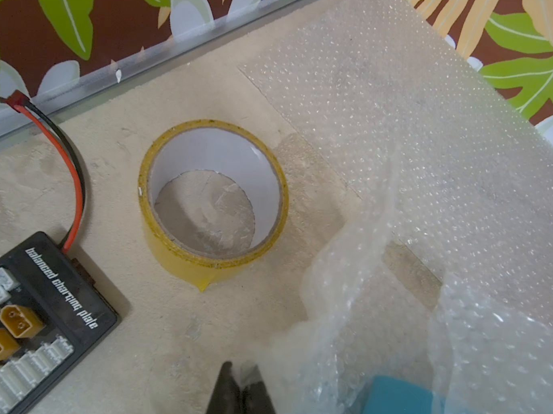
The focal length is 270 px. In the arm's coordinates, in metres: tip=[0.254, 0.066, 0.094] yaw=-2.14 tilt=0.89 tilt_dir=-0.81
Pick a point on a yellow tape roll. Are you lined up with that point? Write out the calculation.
Yellow tape roll: at (201, 268)
Where the gripper would land if lowered vertically: (200, 363)
Error right in the image ~ -0.009 m
Error up in the image ~ 0.046 m
Image right, in the arm's axes = (cos(yaw), sin(yaw)) = (cos(-2.14), sin(-2.14)) = (-0.539, -0.842)
Image up, in the arm's axes = (-sin(yaw), cos(yaw)) = (0.842, -0.539)
Move = error right * image right + error up * image up = -0.009 * (-0.539, -0.842) + 0.046 * (0.842, -0.539) = (0.044, -0.017) m
Goal = tip + move = (0.254, 0.066) + (0.044, -0.017) = (0.298, 0.049) m
Length of the move = sqrt(0.044**2 + (-0.017)**2) = 0.047 m
Lined up (within 0.02 m)? 0.047 >= 0.02, so no
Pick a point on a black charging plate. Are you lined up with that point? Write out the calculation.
Black charging plate: at (54, 289)
Where the gripper would land if lowered vertically: (200, 363)
Error right in the image ~ -0.084 m
Error up in the image ~ 0.037 m
Image right, in the arm's axes = (cos(yaw), sin(yaw)) = (cos(-2.14), sin(-2.14)) = (-0.539, -0.842)
Image up, in the arm's axes = (-sin(yaw), cos(yaw)) = (0.842, -0.539)
Move = error right * image right + error up * image up = -0.084 * (-0.539, -0.842) + 0.037 * (0.842, -0.539) = (0.076, 0.051) m
Goal = tip + move = (0.254, 0.066) + (0.076, 0.051) = (0.330, 0.117) m
Length of the move = sqrt(0.076**2 + 0.051**2) = 0.092 m
Lined up (within 0.02 m)? 0.092 >= 0.02, so no
